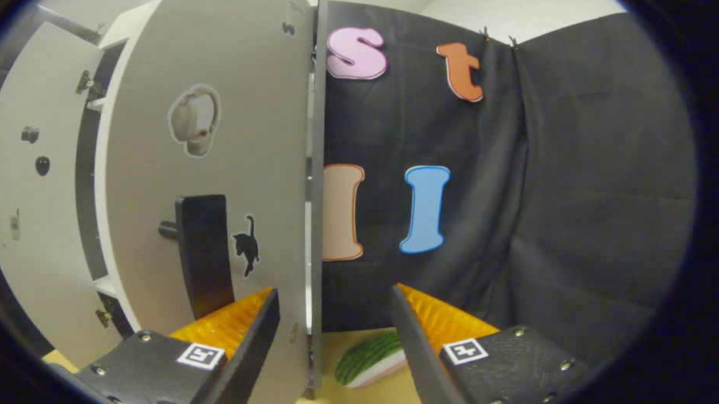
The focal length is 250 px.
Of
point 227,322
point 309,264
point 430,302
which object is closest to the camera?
point 227,322

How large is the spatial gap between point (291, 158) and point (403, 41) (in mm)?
730

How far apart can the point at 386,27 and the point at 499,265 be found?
3.562 feet

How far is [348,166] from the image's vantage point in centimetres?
68.8

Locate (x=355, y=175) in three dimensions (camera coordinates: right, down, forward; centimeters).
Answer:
(-1.1, -8.6, 69.6)

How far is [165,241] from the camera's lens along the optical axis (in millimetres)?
111

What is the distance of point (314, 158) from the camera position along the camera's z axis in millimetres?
320

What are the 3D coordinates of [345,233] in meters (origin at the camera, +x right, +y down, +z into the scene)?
(-0.040, 0.105, 0.711)

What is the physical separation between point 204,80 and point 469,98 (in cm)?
85.5

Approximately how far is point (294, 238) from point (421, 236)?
1.803ft

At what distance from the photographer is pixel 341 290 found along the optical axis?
737mm

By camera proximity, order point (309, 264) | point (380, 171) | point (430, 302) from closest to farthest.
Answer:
point (430, 302)
point (309, 264)
point (380, 171)

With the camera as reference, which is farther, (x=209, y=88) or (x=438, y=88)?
(x=438, y=88)

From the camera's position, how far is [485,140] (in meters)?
0.772

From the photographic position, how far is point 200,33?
0.353ft

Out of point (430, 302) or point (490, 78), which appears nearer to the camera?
point (430, 302)

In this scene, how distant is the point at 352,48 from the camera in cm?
63.4

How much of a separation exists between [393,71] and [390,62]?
0.121ft

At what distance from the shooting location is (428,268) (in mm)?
787

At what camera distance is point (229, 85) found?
15.7cm

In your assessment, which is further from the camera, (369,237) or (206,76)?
(369,237)

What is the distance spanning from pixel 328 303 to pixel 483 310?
66.9 centimetres

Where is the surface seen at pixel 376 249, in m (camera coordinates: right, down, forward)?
(0.053, 0.166, 0.742)
